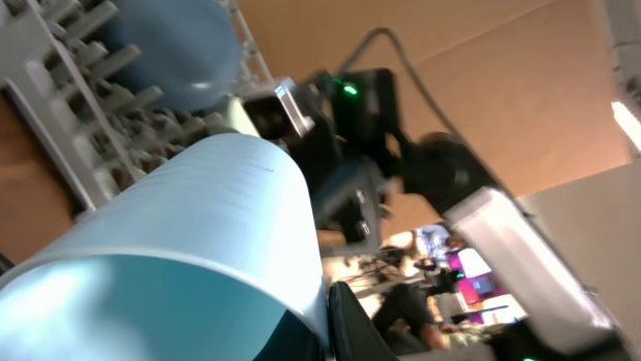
1. Which would the camera see as farther away: the point at (173,206) or the point at (588,203)?
The point at (588,203).
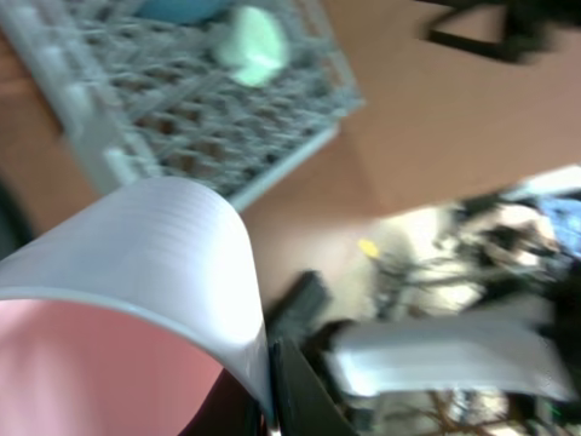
2. Which would the camera see as farther away: the point at (460,285) or the point at (326,92)?
The point at (460,285).
